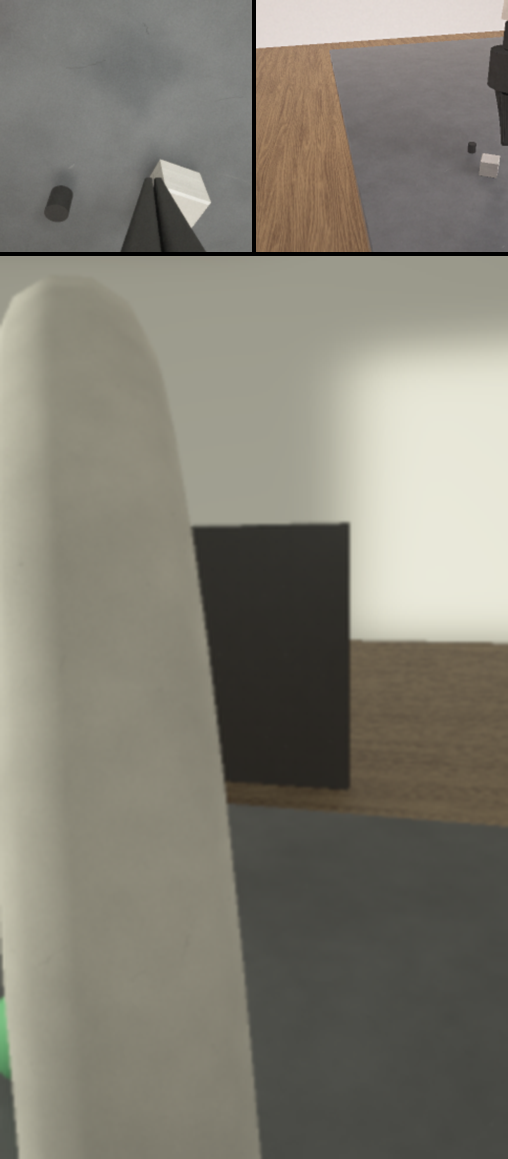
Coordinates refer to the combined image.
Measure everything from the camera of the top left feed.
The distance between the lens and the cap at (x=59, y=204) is 0.16 meters.
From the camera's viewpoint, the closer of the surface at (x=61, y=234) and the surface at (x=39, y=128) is the surface at (x=39, y=128).
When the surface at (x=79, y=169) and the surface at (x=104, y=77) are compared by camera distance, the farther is the surface at (x=79, y=169).
